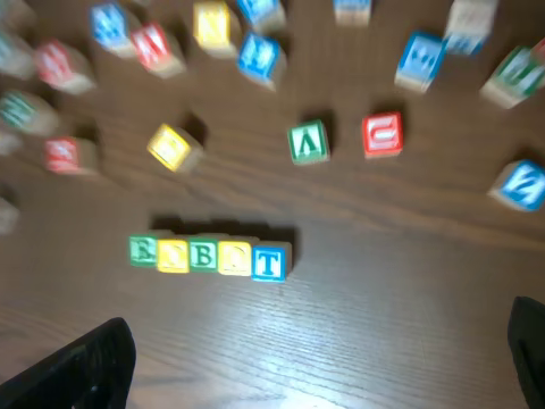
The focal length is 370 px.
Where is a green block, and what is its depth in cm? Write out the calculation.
Position in the image: (308, 138)
Edges: (304, 124), (312, 163)
Size in the image = √((312 - 304)² + (163 - 124)²) = 40 px
Real size ≈ 3.3 cm
Depth = focal length × real size / size in the image = 370 × 3.3 / 40 = 30.5 cm
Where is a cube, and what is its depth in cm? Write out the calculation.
Position in the image: (525, 183)
Edges: (510, 207), (537, 166)
Size in the image = √((537 - 510)² + (207 - 166)²) = 49 px
Real size ≈ 3.6 cm
Depth = focal length × real size / size in the image = 370 × 3.6 / 49 = 27.2 cm
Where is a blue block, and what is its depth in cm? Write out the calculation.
Position in the image: (270, 256)
Edges: (252, 263), (288, 264)
Size in the image = √((288 - 252)² + (264 - 263)²) = 36 px
Real size ≈ 3.3 cm
Depth = focal length × real size / size in the image = 370 × 3.3 / 36 = 33.9 cm
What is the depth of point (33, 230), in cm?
40.1
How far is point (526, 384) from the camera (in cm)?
8.8
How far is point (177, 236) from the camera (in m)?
0.352
